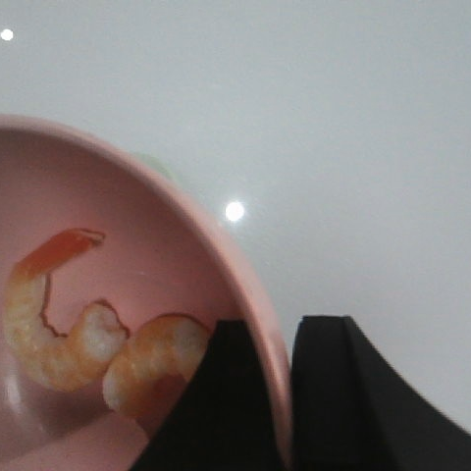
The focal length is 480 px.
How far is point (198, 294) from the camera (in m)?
0.14
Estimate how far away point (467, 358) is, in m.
0.29
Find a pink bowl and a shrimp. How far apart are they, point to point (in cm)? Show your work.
Pink bowl: at (39, 179), depth ≈ 13.0 cm
Shrimp: at (169, 345), depth ≈ 14.1 cm
Gap across the image ≈ 5.7 cm
Depth gap = 14.1 − 13.0 = 1.1 cm
Distance = √(gap across the image² + depth gap²) = √(5.7² + 1.1²) = 5.8 cm
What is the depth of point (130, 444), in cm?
14.3
